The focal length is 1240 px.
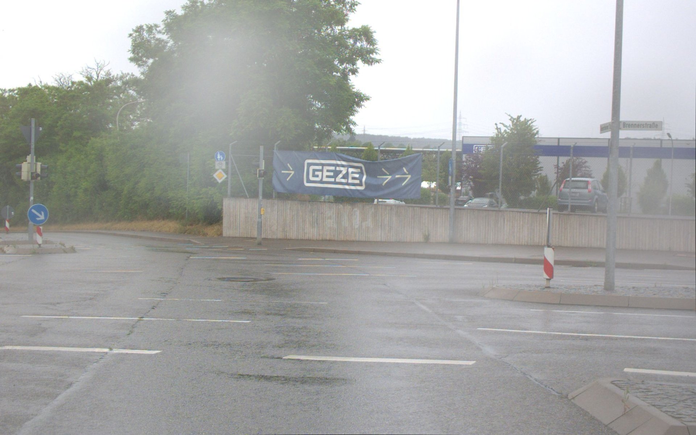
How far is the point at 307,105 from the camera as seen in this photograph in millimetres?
51125

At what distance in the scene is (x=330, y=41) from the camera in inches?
1978

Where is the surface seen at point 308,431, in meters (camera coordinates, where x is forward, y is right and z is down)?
(8.16, -0.24, 1.42)

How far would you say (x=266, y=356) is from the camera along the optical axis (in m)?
12.0

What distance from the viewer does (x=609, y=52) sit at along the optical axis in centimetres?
1968

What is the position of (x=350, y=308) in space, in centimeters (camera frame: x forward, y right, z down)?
(1772, 7, 135)

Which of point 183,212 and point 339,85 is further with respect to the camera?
point 183,212

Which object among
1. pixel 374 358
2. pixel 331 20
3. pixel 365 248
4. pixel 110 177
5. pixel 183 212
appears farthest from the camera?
pixel 110 177

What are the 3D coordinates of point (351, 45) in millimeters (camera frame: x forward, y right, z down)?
(49946, 235, -6691)

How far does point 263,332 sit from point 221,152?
1551 inches

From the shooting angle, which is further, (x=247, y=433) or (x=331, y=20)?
(x=331, y=20)

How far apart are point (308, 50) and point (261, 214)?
6.57 m

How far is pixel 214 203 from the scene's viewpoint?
5193 centimetres

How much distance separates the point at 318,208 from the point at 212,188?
10359 mm

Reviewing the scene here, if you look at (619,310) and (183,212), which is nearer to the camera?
(619,310)

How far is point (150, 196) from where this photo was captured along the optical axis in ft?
228

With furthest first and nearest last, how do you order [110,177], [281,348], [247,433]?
[110,177] → [281,348] → [247,433]

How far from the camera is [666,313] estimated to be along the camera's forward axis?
1806cm

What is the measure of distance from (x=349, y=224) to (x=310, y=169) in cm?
279

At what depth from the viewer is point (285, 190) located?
45.3m

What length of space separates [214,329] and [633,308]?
22.6 ft

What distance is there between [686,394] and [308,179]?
3560 cm

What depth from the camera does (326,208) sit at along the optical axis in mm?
43825
